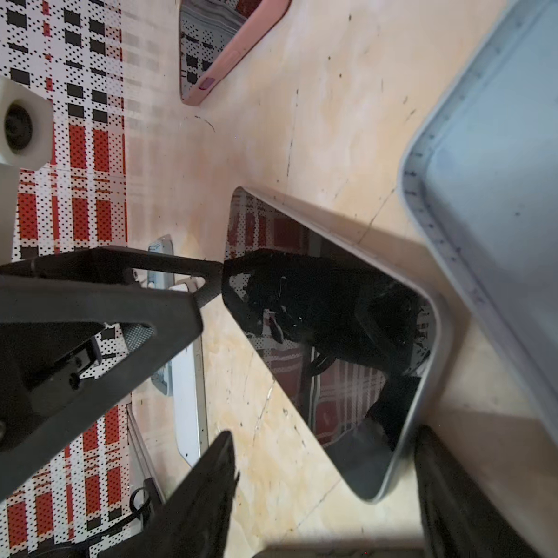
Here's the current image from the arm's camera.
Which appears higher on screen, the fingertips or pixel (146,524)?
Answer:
the fingertips
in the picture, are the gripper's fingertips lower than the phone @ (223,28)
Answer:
yes
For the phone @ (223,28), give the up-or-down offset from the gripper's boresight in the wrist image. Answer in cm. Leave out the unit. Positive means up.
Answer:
+12
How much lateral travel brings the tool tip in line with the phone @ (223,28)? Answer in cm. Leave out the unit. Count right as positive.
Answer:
-5
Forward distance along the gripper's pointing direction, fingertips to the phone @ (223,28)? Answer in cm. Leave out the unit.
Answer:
16
